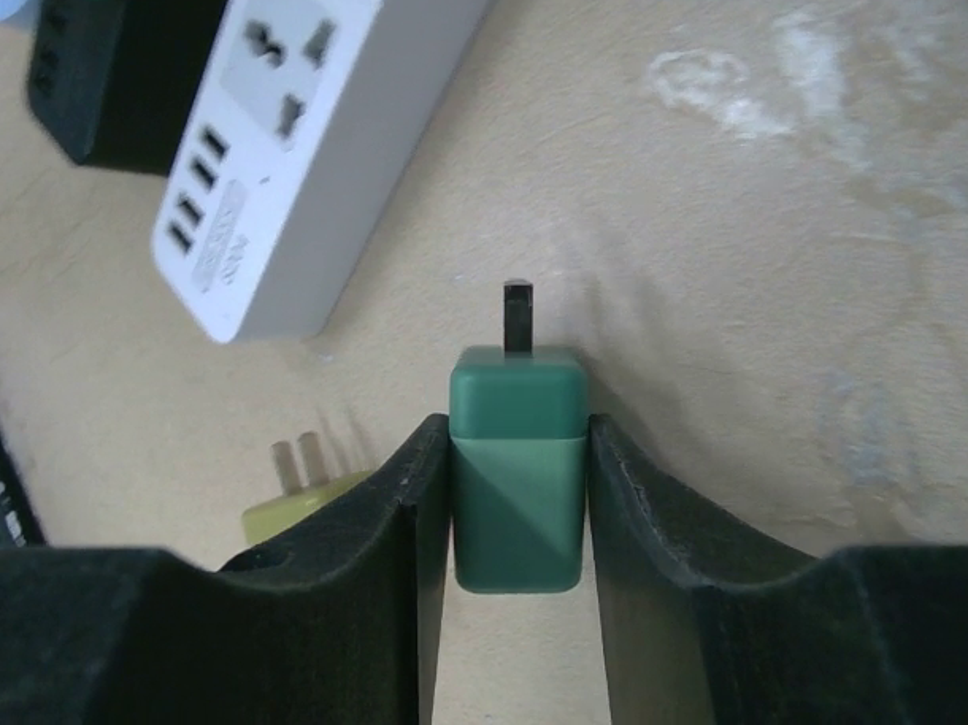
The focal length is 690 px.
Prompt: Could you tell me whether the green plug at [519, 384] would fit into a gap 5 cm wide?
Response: Yes

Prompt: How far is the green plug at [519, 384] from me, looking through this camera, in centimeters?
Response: Approx. 13.2 cm

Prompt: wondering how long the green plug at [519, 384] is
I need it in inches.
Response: Approx. 2.5 in

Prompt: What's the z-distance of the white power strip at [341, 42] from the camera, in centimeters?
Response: Approx. 15.4 cm

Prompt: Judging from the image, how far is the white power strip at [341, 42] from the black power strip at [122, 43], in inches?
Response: Approx. 3.9 in

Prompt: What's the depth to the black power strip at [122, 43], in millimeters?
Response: Approx. 206 mm

